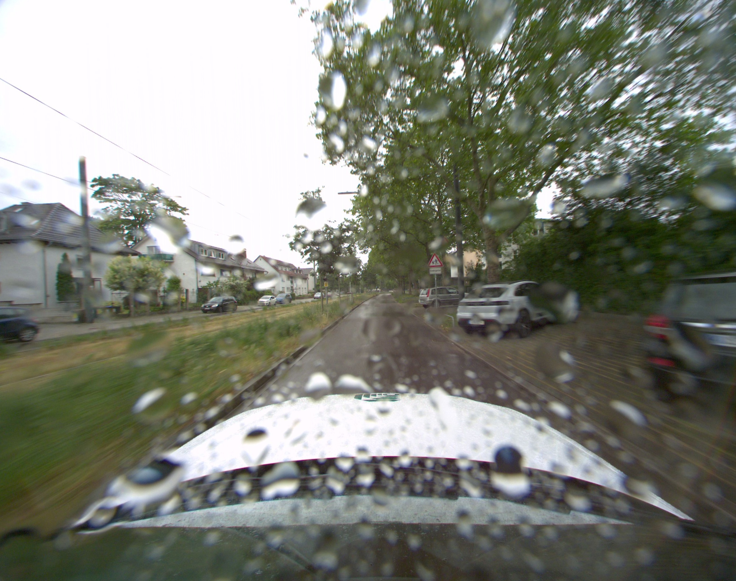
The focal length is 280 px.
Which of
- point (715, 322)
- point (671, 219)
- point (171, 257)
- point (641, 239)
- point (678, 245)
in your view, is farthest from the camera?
point (171, 257)

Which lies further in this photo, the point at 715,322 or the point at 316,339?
the point at 316,339

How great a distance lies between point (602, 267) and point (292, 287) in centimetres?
7102

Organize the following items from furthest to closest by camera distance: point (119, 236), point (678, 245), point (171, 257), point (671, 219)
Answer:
point (119, 236) > point (171, 257) > point (671, 219) > point (678, 245)

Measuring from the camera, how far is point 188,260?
3697 centimetres

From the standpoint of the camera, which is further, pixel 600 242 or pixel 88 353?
pixel 600 242

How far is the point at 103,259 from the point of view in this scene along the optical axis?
27.8 meters

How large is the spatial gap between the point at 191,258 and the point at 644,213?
4372 cm

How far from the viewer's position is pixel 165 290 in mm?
36630

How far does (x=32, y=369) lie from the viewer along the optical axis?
5.99 m

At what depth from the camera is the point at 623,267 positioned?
443 inches

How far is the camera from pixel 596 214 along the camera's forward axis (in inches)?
447

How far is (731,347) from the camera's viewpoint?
2.66 meters

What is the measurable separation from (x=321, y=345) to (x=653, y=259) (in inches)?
441

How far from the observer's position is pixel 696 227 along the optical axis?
8424mm

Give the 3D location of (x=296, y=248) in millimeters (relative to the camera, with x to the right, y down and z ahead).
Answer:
(-3886, -2020, 14008)

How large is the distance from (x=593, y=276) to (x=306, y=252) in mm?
13168

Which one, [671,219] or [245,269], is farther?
[245,269]

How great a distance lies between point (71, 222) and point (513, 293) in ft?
126

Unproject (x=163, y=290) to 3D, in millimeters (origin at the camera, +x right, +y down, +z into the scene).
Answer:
(-27714, 280, 36364)

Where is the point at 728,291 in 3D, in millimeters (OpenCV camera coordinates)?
(4610, 33, 3573)

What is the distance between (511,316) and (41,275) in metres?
34.8

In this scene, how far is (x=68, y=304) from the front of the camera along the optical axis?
2354 centimetres
